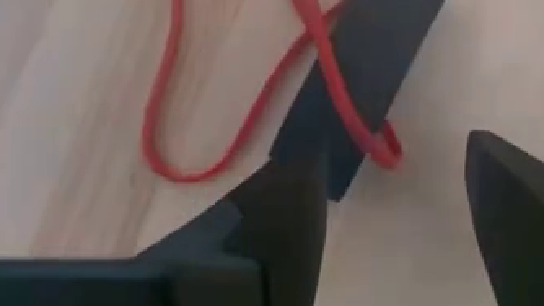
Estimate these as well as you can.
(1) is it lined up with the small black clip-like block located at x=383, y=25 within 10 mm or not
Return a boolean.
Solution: False
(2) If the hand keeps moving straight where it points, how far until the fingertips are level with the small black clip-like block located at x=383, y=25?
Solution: Measured along the approach axis, the fingertips are short of the small black clip-like block located at x=383, y=25 by 21 mm.
